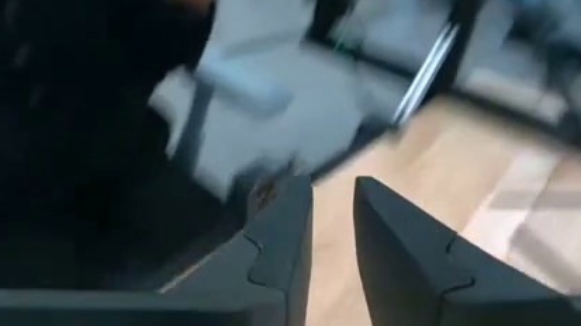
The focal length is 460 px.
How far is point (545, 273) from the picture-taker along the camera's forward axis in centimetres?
43.3

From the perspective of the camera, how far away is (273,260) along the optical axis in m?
0.067

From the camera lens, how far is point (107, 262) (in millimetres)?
642

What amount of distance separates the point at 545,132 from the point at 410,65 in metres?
0.239

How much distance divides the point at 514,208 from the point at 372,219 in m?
0.489

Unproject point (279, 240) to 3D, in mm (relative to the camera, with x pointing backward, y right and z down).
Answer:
(-73, -2, 12)

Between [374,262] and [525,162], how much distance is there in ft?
1.947

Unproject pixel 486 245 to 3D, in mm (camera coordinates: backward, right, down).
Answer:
(-454, 194, 81)

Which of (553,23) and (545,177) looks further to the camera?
(553,23)

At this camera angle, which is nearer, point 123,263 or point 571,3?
point 123,263

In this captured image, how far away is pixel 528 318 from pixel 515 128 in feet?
2.332

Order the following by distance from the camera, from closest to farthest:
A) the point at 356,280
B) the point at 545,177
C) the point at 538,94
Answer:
the point at 356,280, the point at 545,177, the point at 538,94

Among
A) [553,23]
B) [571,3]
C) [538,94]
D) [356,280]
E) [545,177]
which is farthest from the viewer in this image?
[571,3]

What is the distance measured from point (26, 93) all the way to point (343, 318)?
486 millimetres

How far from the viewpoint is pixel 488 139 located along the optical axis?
640 mm

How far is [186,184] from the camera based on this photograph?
81.1cm

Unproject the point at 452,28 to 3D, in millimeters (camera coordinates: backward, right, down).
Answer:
(-666, 242, -201)

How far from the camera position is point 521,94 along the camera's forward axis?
747mm

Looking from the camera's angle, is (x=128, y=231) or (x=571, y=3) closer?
(x=128, y=231)

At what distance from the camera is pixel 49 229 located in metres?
0.675

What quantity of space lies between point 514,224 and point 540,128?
0.239 metres

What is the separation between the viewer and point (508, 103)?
708 mm

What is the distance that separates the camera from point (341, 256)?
420 mm
